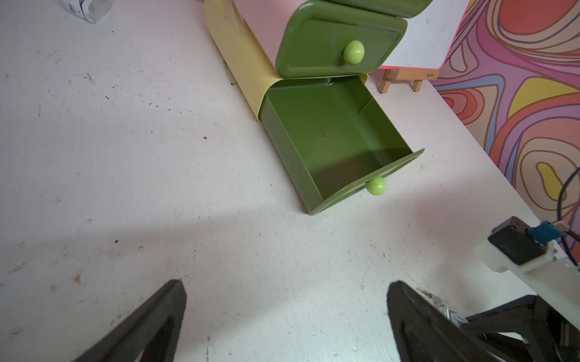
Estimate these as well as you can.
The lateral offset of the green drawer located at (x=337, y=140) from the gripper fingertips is 8 cm right.
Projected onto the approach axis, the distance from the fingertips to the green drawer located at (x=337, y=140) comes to 26 cm.
